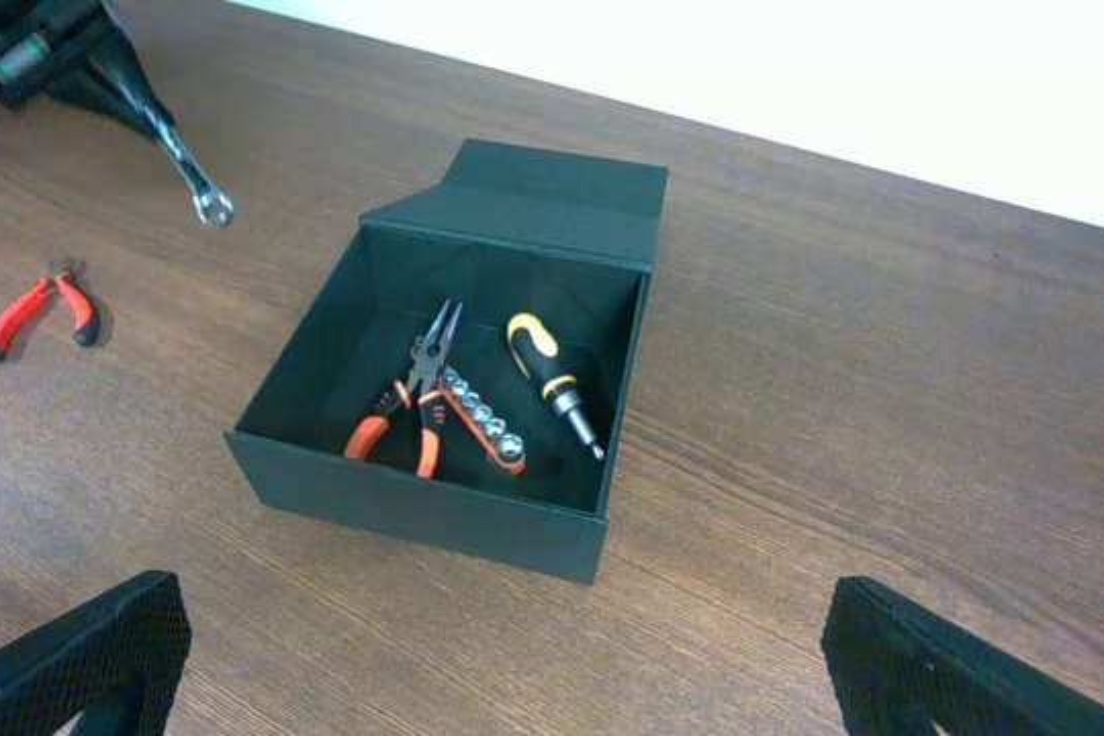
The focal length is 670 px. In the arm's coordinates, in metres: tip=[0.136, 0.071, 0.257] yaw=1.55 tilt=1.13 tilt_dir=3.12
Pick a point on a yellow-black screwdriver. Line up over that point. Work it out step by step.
Yellow-black screwdriver: pixel (536, 350)
Going straight down, the gripper lands: below the image
Error right in the image ≈ 0.020 m
Error up in the image ≈ 0.262 m
Image right, in the arm's axes = (cos(yaw), sin(yaw)) = (cos(1.55), sin(1.55)) = (0.021, 1.000)
Image up, in the arm's axes = (-sin(yaw), cos(yaw)) = (-1.000, 0.021)
Move = error right · image right + error up · image up = 0.020 · (0.021, 1.000) + 0.262 · (-1.000, 0.021) = (-0.262, 0.026) m
Target = tip + move = (0.136, 0.071) + (-0.262, 0.026) = (-0.126, 0.097) m
Distance to move = √((-0.262)² + 0.026²) = 0.263 m
Lined up before moving (within 0.02 m)? 0.263 ≥ 0.02, so no
